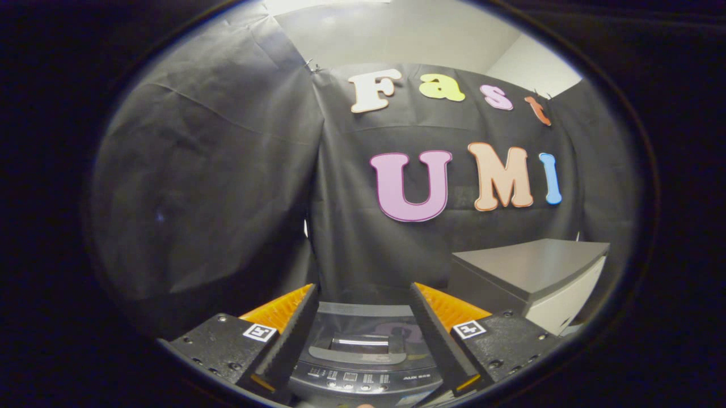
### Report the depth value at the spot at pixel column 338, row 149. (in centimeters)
about 55.4 cm

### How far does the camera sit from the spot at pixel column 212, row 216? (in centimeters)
about 25.2 cm

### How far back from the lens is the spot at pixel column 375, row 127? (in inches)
about 21.5 in

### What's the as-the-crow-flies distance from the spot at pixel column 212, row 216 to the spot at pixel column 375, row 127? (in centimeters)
about 53.2 cm

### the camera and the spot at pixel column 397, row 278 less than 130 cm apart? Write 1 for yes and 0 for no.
1

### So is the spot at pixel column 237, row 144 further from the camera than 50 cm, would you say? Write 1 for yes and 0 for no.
0

